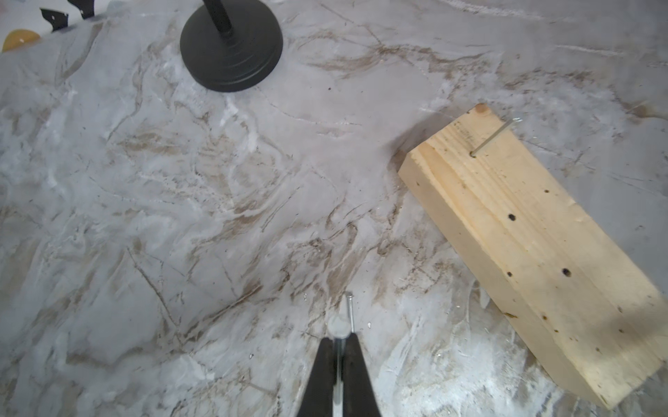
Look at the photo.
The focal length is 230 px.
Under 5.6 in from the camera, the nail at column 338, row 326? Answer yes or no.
No.

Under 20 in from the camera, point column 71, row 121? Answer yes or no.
Yes.

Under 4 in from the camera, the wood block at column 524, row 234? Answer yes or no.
No.

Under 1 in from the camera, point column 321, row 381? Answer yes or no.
No.

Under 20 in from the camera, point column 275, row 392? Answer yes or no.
Yes.

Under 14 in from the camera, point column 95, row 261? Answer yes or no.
Yes.

